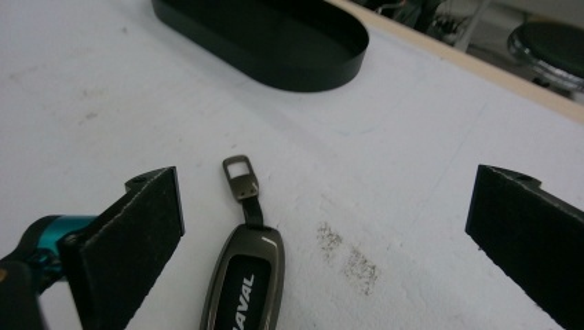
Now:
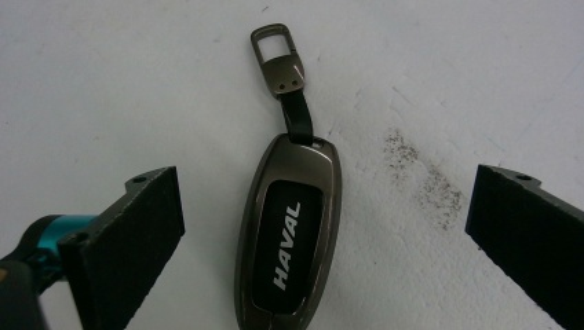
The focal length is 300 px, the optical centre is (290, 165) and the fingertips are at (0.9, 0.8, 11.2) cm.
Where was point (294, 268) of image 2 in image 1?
[247, 327]
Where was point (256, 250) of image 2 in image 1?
[218, 313]
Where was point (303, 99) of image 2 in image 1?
[258, 203]
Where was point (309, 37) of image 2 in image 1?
[262, 164]
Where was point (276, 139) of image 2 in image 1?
[236, 228]
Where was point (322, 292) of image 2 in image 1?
out of view
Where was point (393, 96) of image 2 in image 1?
[321, 200]
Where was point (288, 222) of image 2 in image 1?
[244, 290]
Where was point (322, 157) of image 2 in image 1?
[270, 239]
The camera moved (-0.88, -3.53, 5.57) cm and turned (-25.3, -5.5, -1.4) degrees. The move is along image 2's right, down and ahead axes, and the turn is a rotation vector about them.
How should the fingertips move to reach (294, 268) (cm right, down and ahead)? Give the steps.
In image 1: (247, 327)
Lens distortion: small
With the camera's turn undone = (247, 327) rotated by (25.3, 5.5, 1.4) degrees = (278, 180)
Disparity in y = 180 - 268 = -88 px
Pixels from centre = 180 - 165 = 15 px
Depth = (focal length × move down - pixels from centre × move ahead) / disparity = (300 × (-3.53) - 15 × 5.57) / (-88) = (-1059 - 83.55) / (-88) = -1142.55 / (-88) = 13.0 cm
Right of the camera = (x - centre x) × depth / focal length = (294 - 290) × 13.0 / 300 = 0.2 cm
Down from the camera = (y - centre y) × depth / focal length = (268 - 165) × 13.0 / 300 = 4.5 cm
Offset = (right, down, depth) - fingertips = (0.2, 4.5, 13.0) - (0.9, 0.8, 11.2) = (-0.7, 3.7, 1.8) cm
Would closing now pinch that exact spot? no
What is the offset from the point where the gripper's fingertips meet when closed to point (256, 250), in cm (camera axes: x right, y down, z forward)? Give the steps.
In image 1: (218, 313)
Lens distortion: small
With the camera's turn undone = (218, 313) rotated by (25.3, 5.5, 1.4) degrees = (252, 168)
Disparity in y = 168 - 250 = -82 px
Pixels from centre = 168 - 165 = 3 px
Depth = (focal length × move down - pixels from centre × move ahead) / disparity = (300 × (-3.53) - 3 × 5.57) / (-82) = (-1059 - 16.71) / (-82) = -1075.71 / (-82) = 13.1 cm
Right of the camera = (x - centre x) × depth / focal length = (256 - 290) × 13.1 / 300 = -1.5 cm
Down from the camera = (y - centre y) × depth / focal length = (250 - 165) × 13.1 / 300 = 3.7 cm
Offset = (right, down, depth) - fingertips = (-1.5, 3.7, 13.1) - (0.9, 0.8, 11.2) = (-2.4, 2.9, 1.9) cm
Would closing now pinch that exact spot? no
